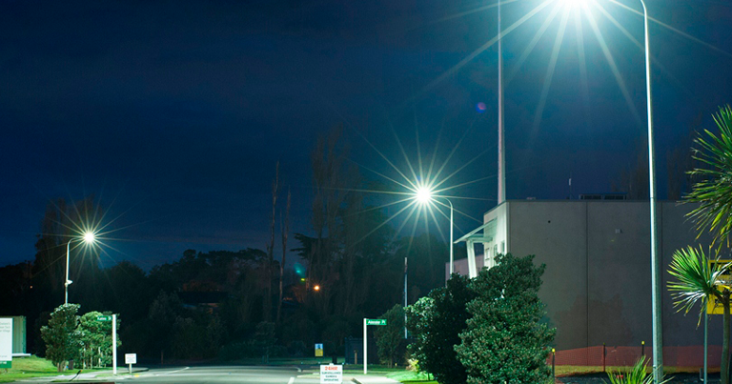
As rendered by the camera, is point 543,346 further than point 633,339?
No

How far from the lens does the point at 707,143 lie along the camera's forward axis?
1302cm

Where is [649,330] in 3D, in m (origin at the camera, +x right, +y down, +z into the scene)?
(12.69, 6.18, 43.11)

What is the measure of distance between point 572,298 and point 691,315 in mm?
5550

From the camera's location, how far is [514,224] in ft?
142

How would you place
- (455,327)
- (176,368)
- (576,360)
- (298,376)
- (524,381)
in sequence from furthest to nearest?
(176,368)
(298,376)
(576,360)
(455,327)
(524,381)

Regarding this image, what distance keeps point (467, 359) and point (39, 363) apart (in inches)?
1588

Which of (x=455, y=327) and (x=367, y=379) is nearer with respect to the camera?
(x=455, y=327)

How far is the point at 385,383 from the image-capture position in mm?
42373

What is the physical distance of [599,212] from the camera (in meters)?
43.3

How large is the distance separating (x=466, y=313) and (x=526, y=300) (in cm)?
628

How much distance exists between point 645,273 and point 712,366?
15.9 feet

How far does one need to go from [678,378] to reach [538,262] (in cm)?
869

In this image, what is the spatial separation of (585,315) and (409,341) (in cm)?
1721

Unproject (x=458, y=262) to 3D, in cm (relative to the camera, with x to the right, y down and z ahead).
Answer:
(727, 551, 7508)

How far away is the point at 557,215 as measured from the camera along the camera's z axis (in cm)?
4339

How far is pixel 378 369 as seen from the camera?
61.3m

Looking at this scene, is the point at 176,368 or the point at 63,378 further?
the point at 176,368

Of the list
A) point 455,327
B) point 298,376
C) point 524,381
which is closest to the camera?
point 524,381

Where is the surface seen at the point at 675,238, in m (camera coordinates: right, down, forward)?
(14.12, 2.12, 43.82)

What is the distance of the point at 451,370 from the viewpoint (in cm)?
3368

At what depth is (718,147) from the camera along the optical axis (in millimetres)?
12597

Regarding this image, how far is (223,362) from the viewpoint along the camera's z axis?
263 feet
